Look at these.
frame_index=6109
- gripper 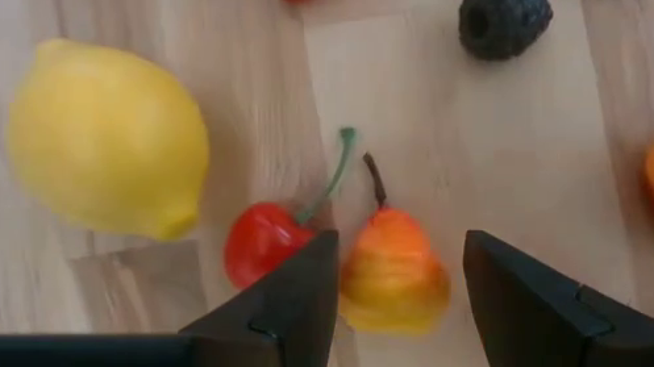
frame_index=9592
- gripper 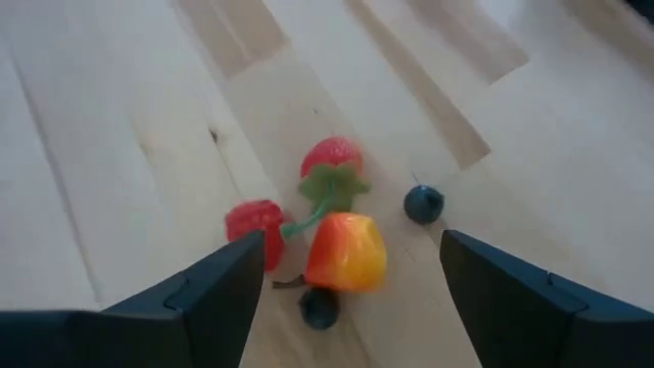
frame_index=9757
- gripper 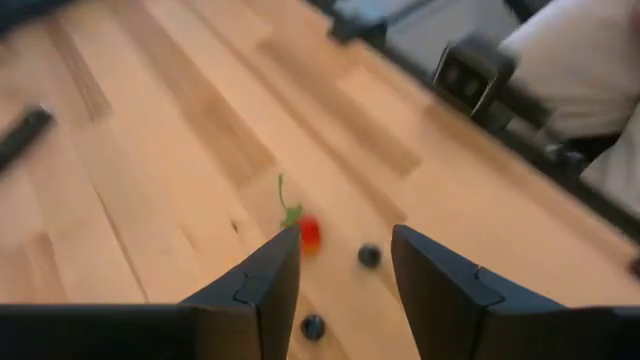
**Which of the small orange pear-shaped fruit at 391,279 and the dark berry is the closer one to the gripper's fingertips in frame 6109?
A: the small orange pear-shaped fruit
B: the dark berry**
A: the small orange pear-shaped fruit

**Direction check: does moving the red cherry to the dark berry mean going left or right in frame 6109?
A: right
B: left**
A: right

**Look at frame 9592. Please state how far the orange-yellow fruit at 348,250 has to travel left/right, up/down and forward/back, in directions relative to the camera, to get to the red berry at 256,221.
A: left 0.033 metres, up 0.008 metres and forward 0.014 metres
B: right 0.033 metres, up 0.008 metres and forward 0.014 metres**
A: left 0.033 metres, up 0.008 metres and forward 0.014 metres

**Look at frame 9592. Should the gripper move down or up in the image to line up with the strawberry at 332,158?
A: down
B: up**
B: up

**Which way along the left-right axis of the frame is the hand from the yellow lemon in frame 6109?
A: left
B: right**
B: right

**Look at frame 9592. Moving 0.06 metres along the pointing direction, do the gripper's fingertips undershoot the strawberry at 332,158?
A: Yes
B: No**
B: No

